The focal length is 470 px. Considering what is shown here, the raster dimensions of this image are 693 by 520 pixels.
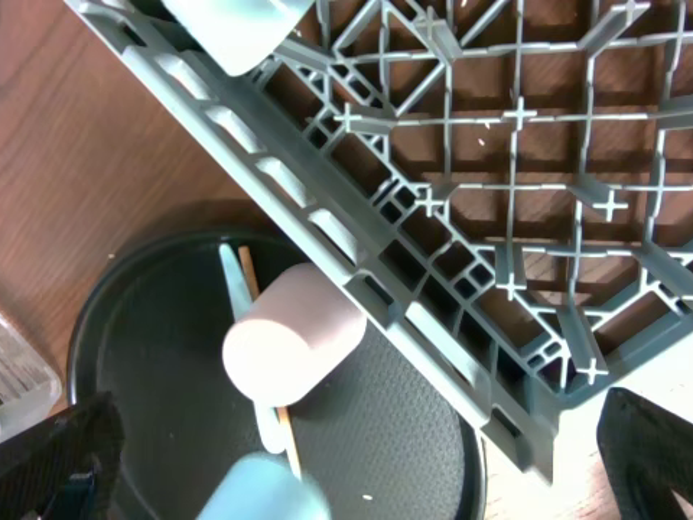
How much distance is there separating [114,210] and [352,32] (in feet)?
0.784

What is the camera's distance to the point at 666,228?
0.861ft

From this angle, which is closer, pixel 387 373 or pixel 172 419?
pixel 387 373

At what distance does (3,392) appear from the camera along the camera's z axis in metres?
0.401

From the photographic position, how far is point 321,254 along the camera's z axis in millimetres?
226

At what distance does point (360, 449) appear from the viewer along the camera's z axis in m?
0.364

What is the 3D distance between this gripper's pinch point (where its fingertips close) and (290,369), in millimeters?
175

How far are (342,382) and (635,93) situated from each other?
0.266 m

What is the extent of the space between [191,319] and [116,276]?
0.227 feet

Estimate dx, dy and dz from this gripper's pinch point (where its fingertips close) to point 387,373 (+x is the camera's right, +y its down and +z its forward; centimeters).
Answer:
(2.7, 4.8, 24.6)

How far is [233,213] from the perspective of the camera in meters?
0.352

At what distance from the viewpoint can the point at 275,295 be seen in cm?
29.0

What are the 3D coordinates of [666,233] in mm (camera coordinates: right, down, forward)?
(185, -15, 263)

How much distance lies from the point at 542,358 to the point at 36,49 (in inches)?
17.15

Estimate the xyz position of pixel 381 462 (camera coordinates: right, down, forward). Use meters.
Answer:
(0.027, 0.157, 0.361)

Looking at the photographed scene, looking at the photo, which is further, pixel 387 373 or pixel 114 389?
pixel 114 389

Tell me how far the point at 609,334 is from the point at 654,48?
6.50 inches

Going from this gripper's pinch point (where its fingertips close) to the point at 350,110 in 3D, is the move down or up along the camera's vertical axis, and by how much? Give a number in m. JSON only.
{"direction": "up", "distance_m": 0.119}

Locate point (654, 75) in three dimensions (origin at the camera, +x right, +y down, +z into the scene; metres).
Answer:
(0.167, -0.100, 0.246)

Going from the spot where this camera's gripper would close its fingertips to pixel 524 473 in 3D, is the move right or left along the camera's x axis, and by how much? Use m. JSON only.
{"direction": "right", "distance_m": 0.083}

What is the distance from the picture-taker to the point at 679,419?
78mm

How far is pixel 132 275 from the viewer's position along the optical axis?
383mm

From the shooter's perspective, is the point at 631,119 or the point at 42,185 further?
the point at 42,185

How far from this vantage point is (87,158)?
0.380m

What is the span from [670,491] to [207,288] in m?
0.334

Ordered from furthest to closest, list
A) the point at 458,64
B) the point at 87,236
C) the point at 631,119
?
the point at 87,236 > the point at 458,64 > the point at 631,119

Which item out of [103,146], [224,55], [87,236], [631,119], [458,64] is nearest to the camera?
[224,55]
